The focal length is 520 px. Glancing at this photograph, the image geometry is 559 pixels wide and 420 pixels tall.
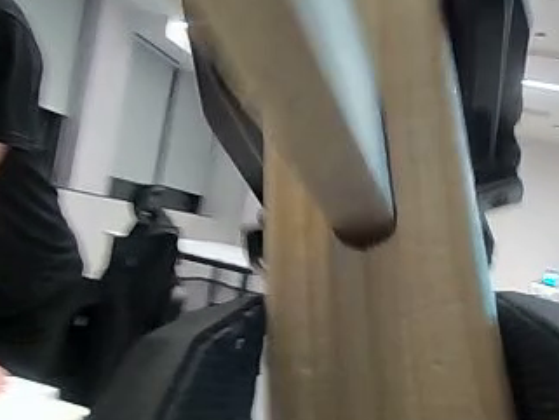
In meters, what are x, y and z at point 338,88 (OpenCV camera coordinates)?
(0.007, -0.014, 0.063)

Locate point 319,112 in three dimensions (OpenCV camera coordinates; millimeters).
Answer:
(5, -11, 63)

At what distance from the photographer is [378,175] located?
0.267ft

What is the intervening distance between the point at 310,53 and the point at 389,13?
0.054 m

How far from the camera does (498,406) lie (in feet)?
0.235

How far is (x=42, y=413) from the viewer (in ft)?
2.546

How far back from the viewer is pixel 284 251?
0.094 meters

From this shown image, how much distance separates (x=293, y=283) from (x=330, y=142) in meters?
0.031

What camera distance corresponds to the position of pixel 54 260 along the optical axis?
1.060 metres

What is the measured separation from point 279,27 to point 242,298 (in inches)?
2.09

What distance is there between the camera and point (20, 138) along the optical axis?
95.0 cm

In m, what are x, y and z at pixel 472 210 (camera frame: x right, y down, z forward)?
(0.033, 0.000, 0.088)

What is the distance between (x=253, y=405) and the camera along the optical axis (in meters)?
0.089

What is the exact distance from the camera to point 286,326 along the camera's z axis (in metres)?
0.088

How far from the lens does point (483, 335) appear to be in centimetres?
7.7
